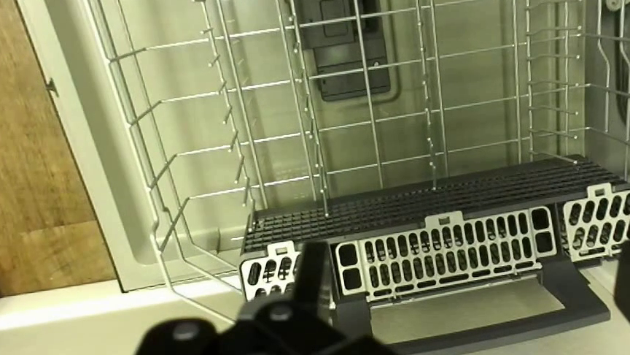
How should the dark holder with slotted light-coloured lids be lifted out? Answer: Grip its sturdy dark frame and lift it straight up, rather than pulling on the slotted lids.
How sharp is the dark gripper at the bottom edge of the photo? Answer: Blurry and out of focus
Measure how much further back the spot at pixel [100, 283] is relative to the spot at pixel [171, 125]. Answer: Roughly 26.1 centimeters.
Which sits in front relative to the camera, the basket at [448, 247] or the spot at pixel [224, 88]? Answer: The basket at [448, 247], I think.
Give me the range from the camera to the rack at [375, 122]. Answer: Somewhere near 74.0 centimeters.
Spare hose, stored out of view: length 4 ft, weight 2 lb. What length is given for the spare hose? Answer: 4 ft
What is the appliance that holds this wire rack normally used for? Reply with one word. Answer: Dishwashing
